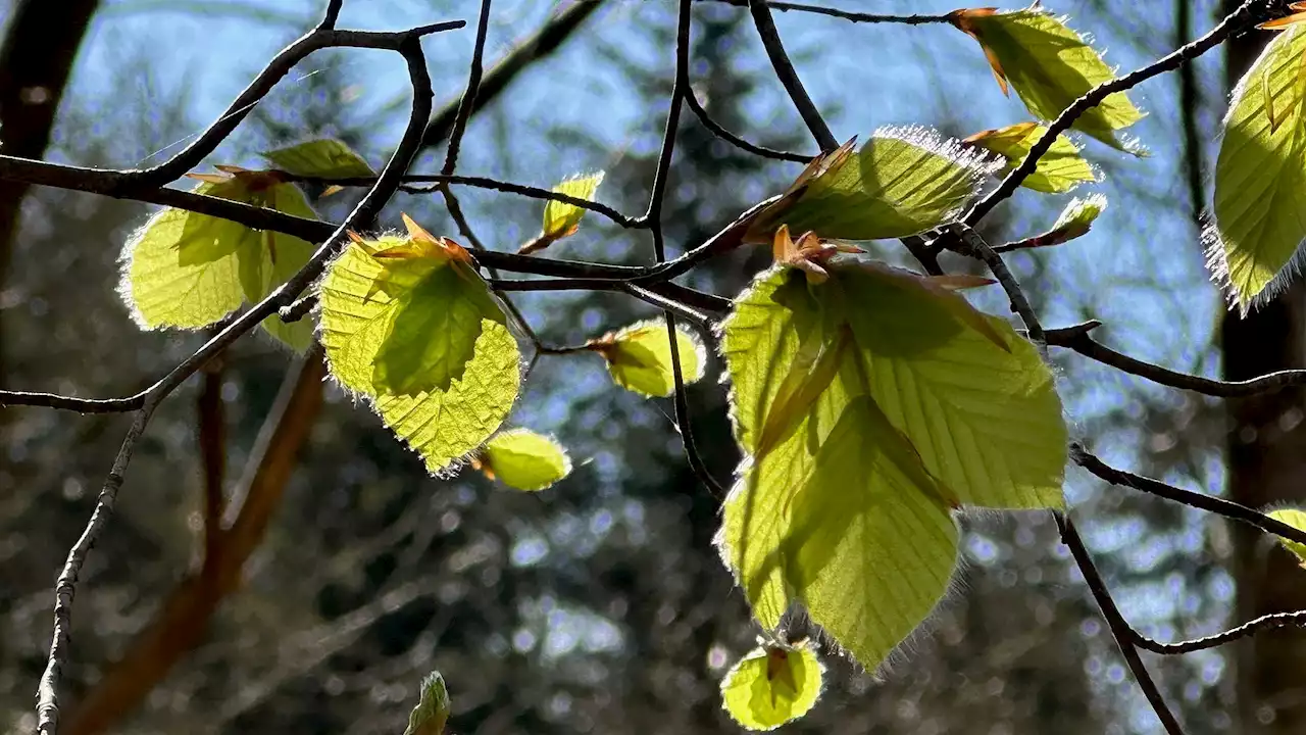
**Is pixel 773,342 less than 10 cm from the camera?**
no

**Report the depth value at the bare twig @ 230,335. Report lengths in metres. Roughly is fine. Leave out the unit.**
0.22

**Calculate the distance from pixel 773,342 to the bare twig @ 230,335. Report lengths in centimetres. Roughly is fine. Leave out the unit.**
10

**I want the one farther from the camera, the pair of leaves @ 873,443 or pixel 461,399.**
pixel 461,399

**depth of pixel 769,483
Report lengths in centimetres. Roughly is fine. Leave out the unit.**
19

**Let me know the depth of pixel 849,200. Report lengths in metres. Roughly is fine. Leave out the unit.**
0.19

